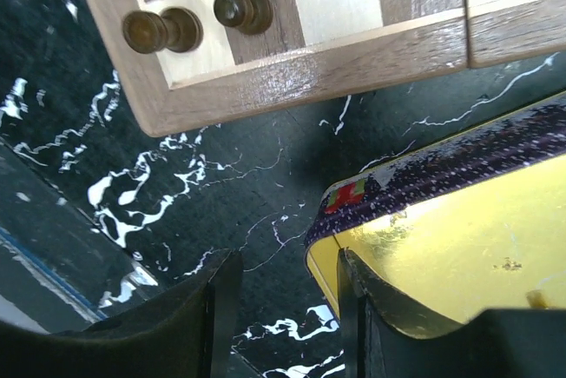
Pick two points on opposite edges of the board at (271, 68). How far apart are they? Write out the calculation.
Actual size ~ 14.4 cm
Edges: (116, 68), (463, 68)
Size in the image = 463 - 116 = 347 px
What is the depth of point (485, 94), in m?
0.164
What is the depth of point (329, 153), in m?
0.189
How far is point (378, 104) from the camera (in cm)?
17.4
